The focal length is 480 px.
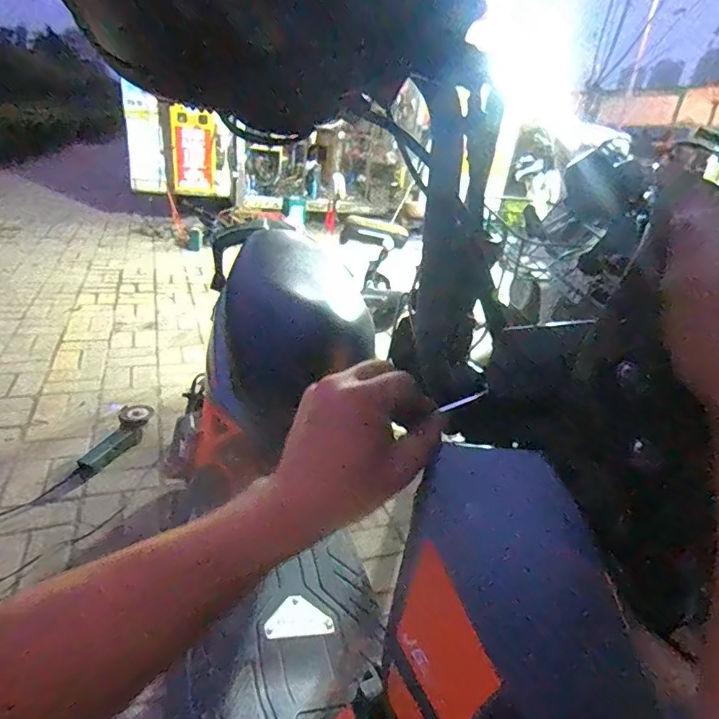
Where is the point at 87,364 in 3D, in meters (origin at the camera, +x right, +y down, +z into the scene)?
(-1.067, 0.020, 1.860)

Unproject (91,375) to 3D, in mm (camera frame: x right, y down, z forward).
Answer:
(-1016, 62, 1800)

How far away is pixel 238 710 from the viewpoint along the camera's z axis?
0.557m

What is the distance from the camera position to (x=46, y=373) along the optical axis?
1781 millimetres

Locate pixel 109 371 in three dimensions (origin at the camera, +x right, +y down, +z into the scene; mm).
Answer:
(-971, 46, 1845)

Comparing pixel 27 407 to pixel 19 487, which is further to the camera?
pixel 27 407

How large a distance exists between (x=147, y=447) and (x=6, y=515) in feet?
1.251

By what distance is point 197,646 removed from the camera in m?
0.608

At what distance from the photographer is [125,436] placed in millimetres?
1477

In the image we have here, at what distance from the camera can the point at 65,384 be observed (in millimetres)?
1745

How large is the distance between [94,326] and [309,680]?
6.743ft

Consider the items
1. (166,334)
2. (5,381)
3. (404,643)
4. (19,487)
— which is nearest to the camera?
(404,643)

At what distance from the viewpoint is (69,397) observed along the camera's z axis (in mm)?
1681

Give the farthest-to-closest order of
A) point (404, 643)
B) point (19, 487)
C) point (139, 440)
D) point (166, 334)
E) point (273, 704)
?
point (166, 334) → point (139, 440) → point (19, 487) → point (273, 704) → point (404, 643)

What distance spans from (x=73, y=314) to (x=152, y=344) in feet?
1.640

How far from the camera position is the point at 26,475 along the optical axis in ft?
4.285

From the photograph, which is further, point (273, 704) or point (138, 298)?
point (138, 298)

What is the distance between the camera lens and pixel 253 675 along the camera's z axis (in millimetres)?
606

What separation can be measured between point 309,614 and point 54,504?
35.43 inches

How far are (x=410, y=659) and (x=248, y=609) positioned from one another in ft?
1.630

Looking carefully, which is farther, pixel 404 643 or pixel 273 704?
pixel 273 704

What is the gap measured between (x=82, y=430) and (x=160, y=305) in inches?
46.91

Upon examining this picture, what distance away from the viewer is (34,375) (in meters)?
1.773
